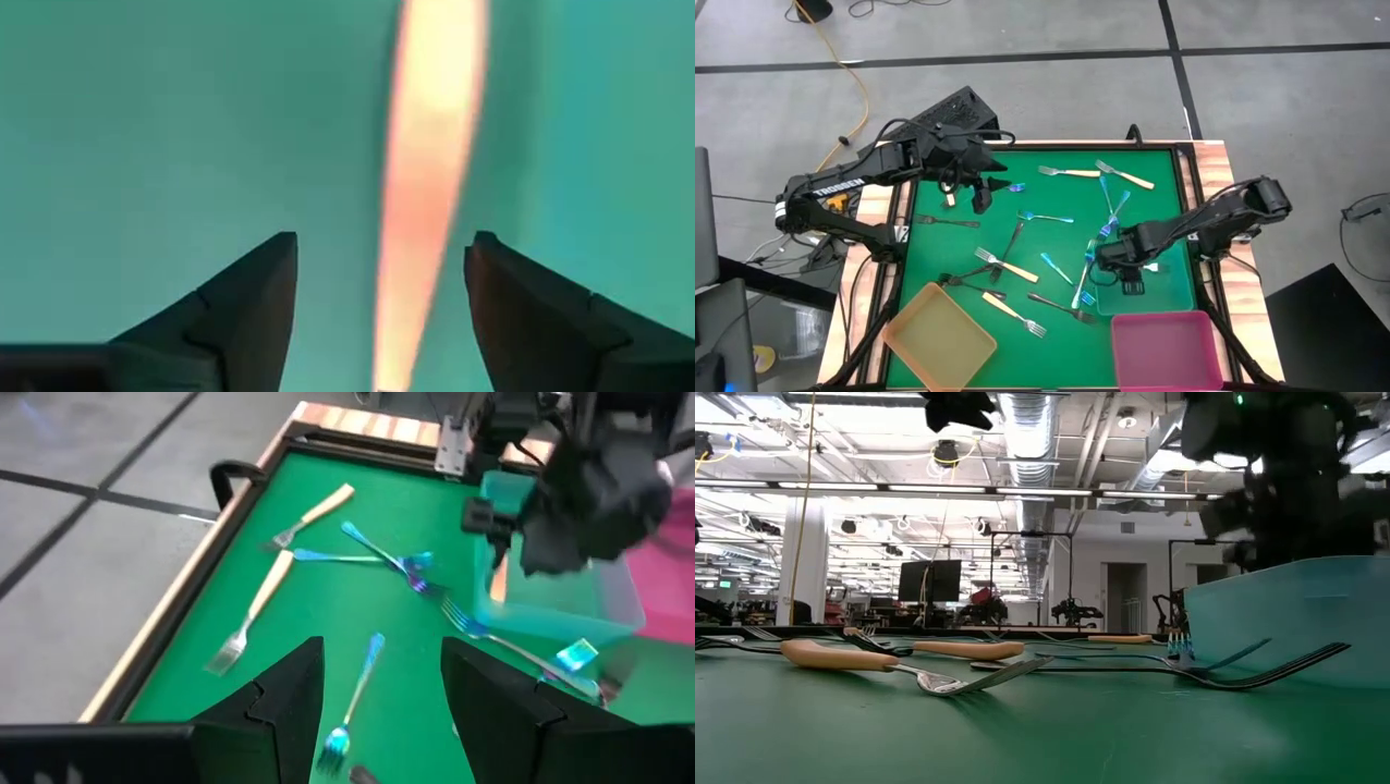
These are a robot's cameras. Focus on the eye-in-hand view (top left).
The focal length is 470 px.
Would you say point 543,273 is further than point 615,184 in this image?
No

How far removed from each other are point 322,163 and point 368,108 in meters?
0.02

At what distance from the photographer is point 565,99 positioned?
12.2cm

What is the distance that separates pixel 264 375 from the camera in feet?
0.26

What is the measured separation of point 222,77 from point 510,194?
0.08 m

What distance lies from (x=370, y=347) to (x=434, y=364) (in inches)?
0.82

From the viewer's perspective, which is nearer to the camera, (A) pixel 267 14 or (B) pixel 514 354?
(B) pixel 514 354

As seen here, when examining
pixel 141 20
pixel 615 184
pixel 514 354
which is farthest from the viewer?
pixel 615 184

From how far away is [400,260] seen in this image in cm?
13.5

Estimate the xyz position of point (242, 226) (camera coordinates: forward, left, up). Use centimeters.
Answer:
(12.9, 2.9, -0.8)

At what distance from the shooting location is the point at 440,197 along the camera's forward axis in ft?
0.42

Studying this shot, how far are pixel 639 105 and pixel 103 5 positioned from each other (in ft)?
0.45

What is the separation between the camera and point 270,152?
12.3cm

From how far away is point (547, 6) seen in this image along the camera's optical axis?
0.11m

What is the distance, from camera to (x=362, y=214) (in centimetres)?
13.0

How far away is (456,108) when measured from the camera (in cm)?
12.0

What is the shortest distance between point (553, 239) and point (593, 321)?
0.238 ft

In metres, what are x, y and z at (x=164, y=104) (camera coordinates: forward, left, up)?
(0.118, 0.046, 0.023)

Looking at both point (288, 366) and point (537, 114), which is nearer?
point (537, 114)

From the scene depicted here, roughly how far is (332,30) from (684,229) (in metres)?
0.11

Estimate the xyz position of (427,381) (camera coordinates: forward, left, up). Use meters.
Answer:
(0.150, -0.025, -0.057)

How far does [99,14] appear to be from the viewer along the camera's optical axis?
111 millimetres

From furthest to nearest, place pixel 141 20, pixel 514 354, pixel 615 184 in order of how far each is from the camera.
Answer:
pixel 615 184 > pixel 141 20 > pixel 514 354
